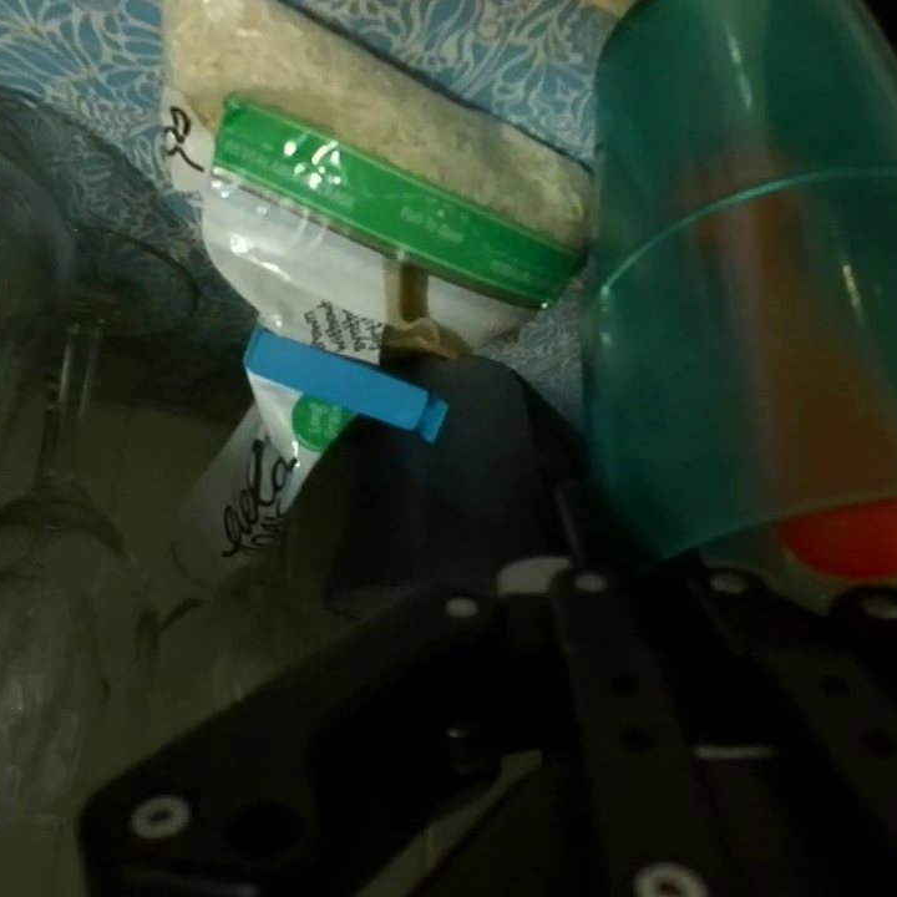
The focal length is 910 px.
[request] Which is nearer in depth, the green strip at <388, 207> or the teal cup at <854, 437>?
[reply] The teal cup
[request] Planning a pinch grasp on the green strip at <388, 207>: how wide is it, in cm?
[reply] 1.9 centimeters
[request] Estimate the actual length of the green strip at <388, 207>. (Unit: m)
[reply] 0.099 meters
